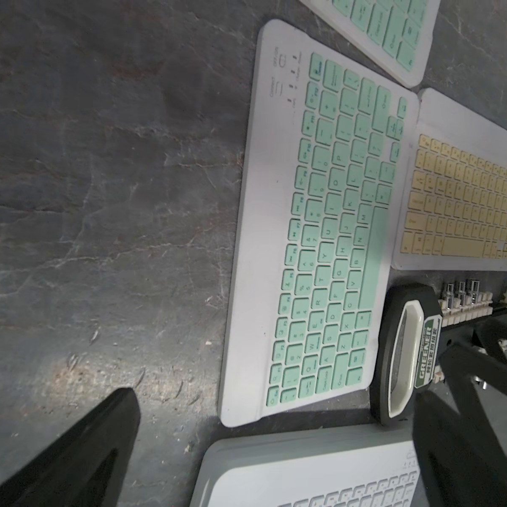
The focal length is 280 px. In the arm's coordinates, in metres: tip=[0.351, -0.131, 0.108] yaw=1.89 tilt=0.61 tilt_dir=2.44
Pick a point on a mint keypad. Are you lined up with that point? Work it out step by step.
Mint keypad: at (324, 228)
Spot straight below the gripper: (193, 309)
Offset right in the image ≈ 0.100 m
Offset up in the image ≈ 0.043 m
Image right, in the arm's axes = (cos(yaw), sin(yaw)) = (cos(1.89), sin(1.89)) = (-0.314, 0.949)
Image up, in the arm's axes = (-sin(yaw), cos(yaw)) = (-0.949, -0.314)
Move = offset right × image right + offset up × image up = 0.100 × (-0.314, 0.949) + 0.043 × (-0.949, -0.314) = (-0.072, 0.081) m
Target = tip + move = (0.351, -0.131) + (-0.072, 0.081) = (0.279, -0.050) m
Length of the move = √((-0.072)² + 0.081²) = 0.108 m
Lined up (within 0.02 m)? 0.108 ≥ 0.02, so no
